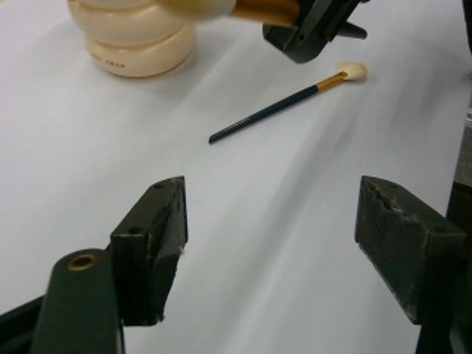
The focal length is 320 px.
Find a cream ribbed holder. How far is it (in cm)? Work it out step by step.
Location: (140, 40)
Opposite edges: (86, 38), (193, 38)
Apparent span = 193 - 86 = 107 px
Real span ~ 9.1 cm
Depth = focal length * real span / apparent span = 320 * 9.1 / 107 = 27.2 cm
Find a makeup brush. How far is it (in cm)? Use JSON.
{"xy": [353, 71], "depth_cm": 28.8}
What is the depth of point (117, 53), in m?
0.267
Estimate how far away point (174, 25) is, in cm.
26.7
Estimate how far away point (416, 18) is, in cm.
35.3
